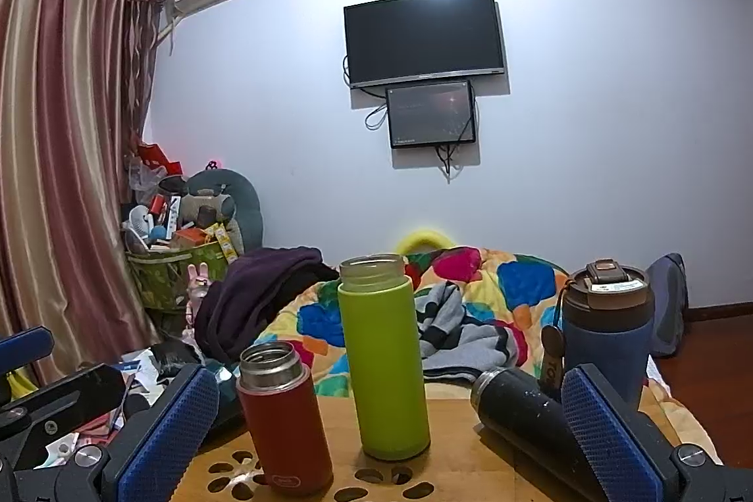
Would you say the tall green bottle is wider than 25 millimeters? Write 1 for yes and 0 for no.

1

in the picture, is the tall green bottle down or up relative to the red metal cup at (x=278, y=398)?

Up

